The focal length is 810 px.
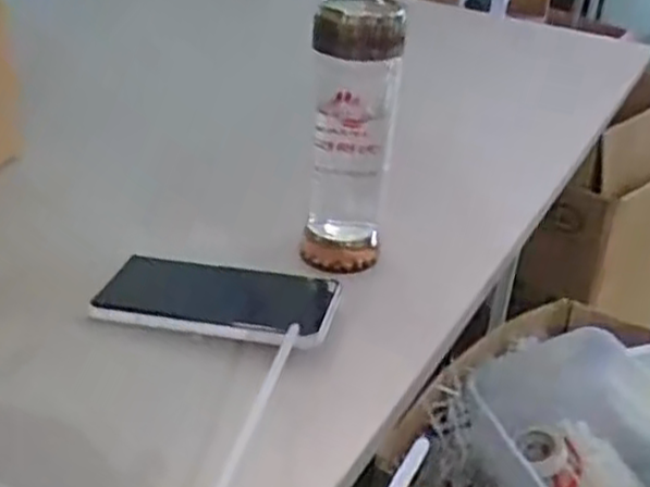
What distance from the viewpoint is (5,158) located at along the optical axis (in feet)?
2.206

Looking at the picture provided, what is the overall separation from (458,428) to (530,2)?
7.025ft

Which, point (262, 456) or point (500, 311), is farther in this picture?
point (500, 311)

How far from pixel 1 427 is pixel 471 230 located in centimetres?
162.4

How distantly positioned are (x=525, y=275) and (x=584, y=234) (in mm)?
152

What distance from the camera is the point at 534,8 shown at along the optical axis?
108.55 inches

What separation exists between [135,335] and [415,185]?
1.274m

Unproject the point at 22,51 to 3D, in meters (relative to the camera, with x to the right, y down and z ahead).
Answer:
(-0.254, -0.161, 0.681)

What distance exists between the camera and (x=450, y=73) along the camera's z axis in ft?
4.666

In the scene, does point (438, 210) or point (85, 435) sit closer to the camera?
point (85, 435)

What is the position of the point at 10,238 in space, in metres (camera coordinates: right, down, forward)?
(-0.244, -0.004, 0.630)

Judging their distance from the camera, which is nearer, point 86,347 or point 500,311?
point 86,347

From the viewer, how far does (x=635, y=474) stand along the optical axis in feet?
2.913

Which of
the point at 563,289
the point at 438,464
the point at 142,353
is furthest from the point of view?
the point at 563,289

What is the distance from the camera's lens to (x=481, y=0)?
2128 mm

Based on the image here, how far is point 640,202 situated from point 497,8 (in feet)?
2.804

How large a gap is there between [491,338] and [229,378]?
2.183ft

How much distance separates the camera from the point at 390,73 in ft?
1.821

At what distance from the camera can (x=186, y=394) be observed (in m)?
0.495

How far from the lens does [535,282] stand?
64.64 inches

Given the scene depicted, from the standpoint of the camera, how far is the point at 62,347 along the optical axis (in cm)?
51.8

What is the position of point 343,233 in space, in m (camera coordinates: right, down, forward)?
(0.014, -0.008, 0.620)

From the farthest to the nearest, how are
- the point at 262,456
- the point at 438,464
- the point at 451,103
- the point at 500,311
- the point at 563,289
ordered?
the point at 563,289
the point at 451,103
the point at 500,311
the point at 438,464
the point at 262,456
